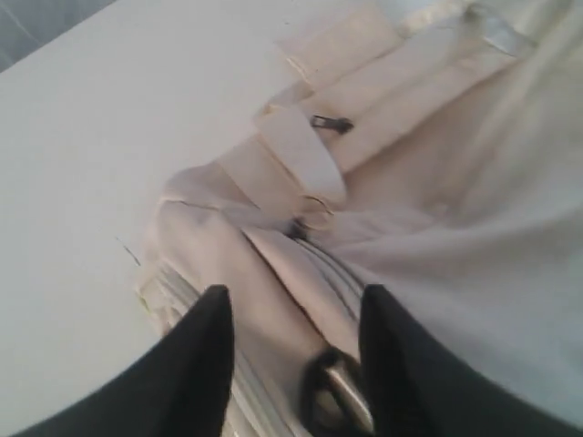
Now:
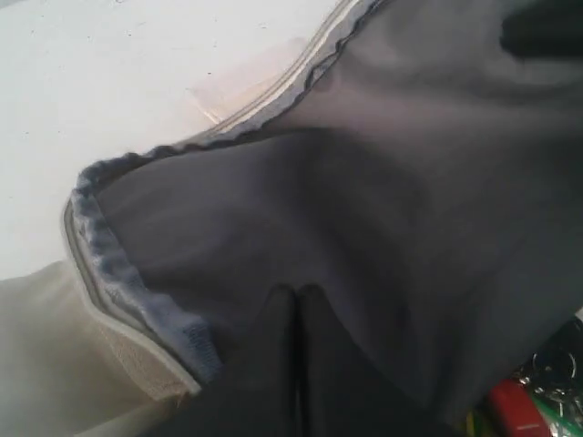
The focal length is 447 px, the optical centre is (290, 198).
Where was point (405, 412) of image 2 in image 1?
on the gripper
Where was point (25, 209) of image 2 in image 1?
[170, 133]
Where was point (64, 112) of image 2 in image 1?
[181, 64]
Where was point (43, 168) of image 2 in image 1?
[175, 105]
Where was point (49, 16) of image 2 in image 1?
out of view
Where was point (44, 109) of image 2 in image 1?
[168, 63]
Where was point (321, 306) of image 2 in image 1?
on the gripper
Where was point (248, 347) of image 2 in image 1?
on the gripper
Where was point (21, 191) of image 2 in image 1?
[164, 122]
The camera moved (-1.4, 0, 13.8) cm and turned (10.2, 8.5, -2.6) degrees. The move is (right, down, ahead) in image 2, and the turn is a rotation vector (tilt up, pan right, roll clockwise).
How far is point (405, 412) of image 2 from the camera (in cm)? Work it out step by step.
In image 1: it moves with the camera, so can't triangulate
Depth by eye ≈ 6.5 cm
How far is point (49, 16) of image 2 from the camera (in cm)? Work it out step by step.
In image 1: out of view, so can't triangulate
Depth by eye ≈ 38.8 cm
